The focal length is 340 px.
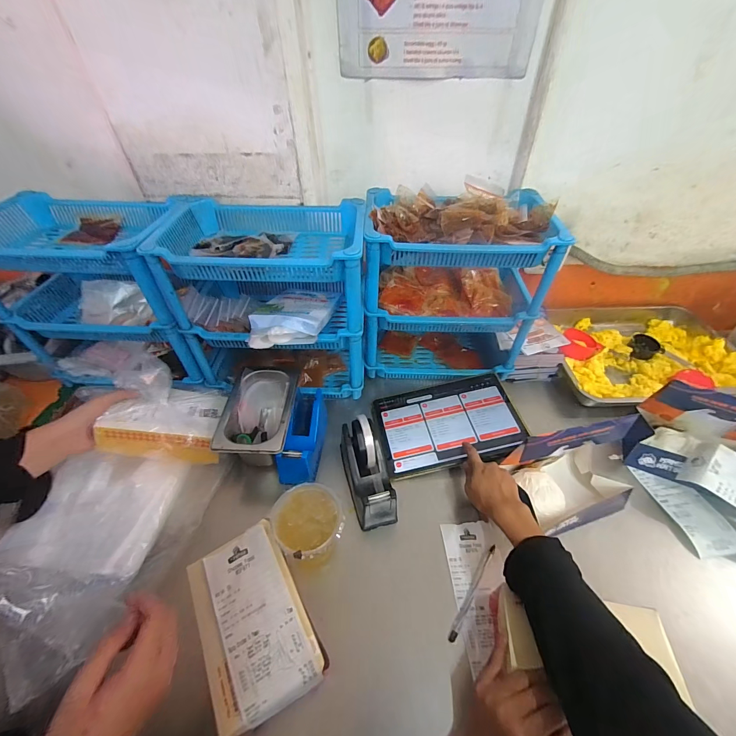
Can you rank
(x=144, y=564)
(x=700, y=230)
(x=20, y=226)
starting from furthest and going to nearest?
(x=700, y=230)
(x=20, y=226)
(x=144, y=564)

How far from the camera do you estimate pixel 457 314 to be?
63.6cm

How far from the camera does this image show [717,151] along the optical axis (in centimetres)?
60.0

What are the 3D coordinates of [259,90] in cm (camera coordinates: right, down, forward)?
(-15.5, -39.9, 48.8)

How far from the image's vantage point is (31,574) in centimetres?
42.1

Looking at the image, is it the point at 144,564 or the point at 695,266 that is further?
the point at 695,266

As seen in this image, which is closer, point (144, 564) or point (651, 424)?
point (144, 564)

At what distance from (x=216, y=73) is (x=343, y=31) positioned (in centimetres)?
19.8

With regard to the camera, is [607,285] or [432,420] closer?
[432,420]

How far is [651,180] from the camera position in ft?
2.091

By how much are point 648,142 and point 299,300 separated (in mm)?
678

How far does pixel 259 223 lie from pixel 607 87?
61.0cm

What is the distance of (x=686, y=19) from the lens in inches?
19.03

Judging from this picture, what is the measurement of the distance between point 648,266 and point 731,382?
0.283 meters

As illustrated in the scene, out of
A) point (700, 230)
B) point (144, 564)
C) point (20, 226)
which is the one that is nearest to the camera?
point (144, 564)

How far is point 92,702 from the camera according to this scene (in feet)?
0.840

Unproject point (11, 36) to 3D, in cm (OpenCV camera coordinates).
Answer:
(-56.2, -52.1, 53.4)

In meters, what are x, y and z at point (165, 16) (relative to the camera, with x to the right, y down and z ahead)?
(-0.259, -0.449, 0.433)

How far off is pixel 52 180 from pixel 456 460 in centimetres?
96.5

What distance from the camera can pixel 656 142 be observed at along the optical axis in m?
0.596

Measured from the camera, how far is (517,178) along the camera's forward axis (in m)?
0.630

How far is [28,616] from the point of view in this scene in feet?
1.278

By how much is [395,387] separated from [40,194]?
0.734m
